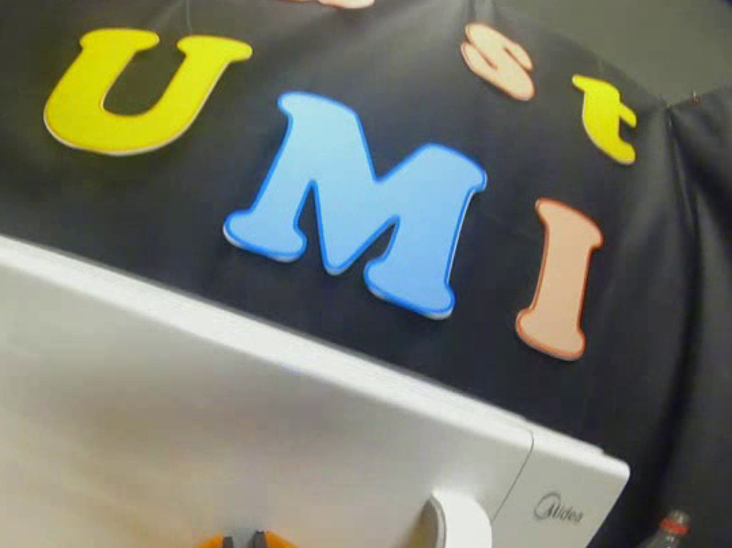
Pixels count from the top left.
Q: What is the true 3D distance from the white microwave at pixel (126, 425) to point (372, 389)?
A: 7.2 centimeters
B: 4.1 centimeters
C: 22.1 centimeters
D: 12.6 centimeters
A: A
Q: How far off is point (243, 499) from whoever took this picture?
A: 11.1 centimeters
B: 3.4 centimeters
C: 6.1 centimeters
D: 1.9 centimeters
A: A
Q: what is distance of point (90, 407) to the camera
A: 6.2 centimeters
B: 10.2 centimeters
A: B
